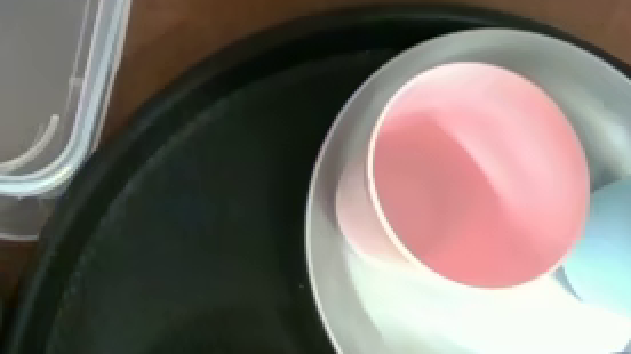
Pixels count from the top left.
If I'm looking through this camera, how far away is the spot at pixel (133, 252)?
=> approx. 0.304m
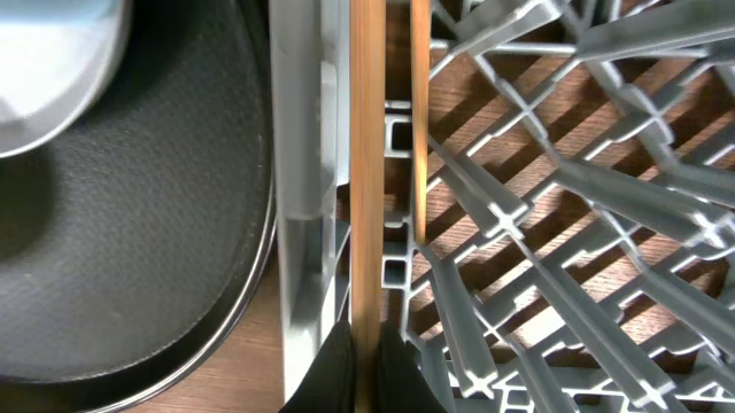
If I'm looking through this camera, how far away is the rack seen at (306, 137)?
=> approx. 0.088m
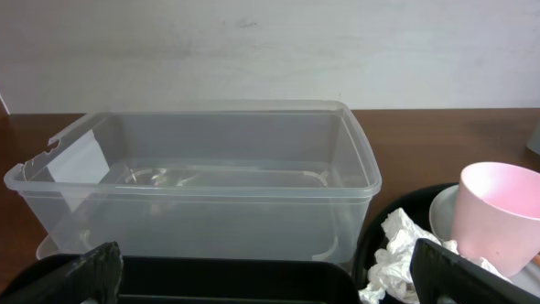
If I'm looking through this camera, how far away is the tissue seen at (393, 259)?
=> approx. 0.239m
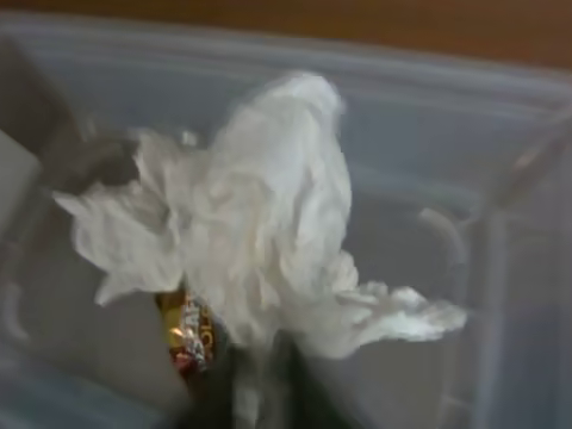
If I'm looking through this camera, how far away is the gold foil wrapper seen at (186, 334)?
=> approx. 0.197m
